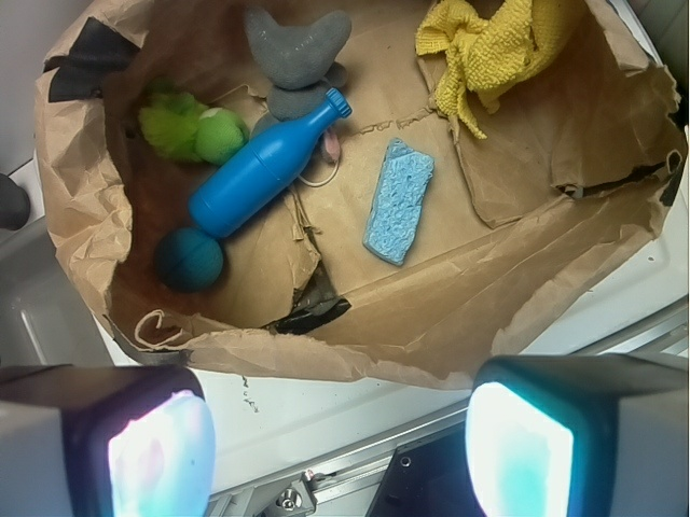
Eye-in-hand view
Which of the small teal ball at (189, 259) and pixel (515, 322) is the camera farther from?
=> small teal ball at (189, 259)
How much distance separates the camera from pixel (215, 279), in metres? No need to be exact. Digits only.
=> 0.22
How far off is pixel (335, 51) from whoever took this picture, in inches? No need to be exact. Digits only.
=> 7
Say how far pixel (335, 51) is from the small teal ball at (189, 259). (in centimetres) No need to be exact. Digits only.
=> 14
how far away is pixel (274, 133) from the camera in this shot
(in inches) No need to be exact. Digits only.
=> 8
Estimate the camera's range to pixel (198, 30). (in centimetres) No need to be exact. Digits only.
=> 20
